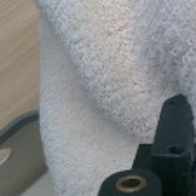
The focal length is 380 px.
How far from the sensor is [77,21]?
133mm

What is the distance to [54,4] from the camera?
0.14m

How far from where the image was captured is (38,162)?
39.0cm

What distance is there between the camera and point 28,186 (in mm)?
400

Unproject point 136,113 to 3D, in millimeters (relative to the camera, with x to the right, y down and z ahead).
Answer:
(12, 5, 121)

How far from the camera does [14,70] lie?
18.79 inches

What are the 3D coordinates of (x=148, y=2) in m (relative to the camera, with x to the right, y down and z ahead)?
(0.016, -0.030, 0.120)

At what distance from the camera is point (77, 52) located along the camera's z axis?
13.2cm

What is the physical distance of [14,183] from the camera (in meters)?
0.39

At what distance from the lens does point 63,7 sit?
13.6 cm

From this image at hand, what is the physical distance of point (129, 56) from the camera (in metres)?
0.12

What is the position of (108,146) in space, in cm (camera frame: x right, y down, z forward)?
(0.4, 1.7, 13.6)
